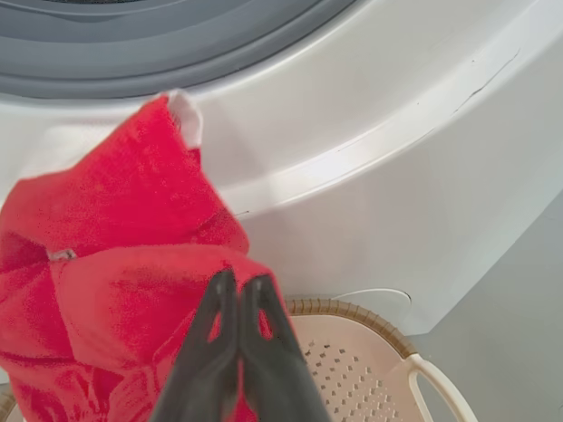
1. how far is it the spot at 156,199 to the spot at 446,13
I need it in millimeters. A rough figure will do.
Straight line: 147 mm.
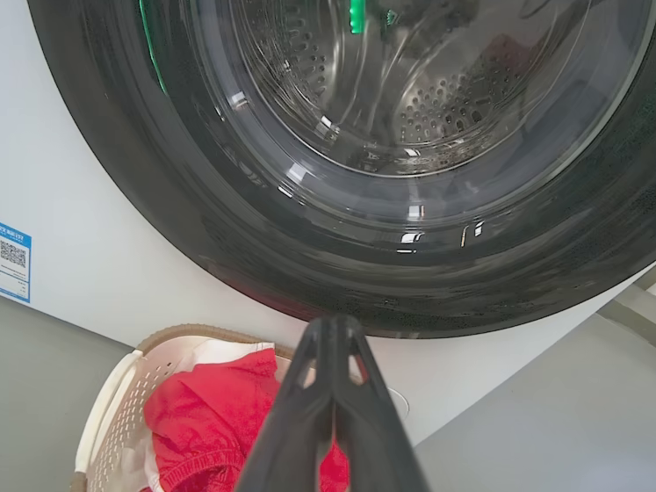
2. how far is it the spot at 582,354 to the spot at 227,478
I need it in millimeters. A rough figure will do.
Straight line: 992 mm.
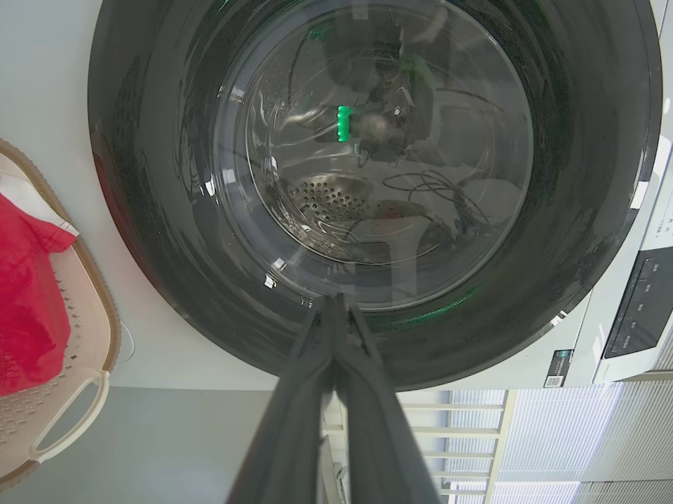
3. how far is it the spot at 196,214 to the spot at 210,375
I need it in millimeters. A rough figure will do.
Straight line: 251 mm.
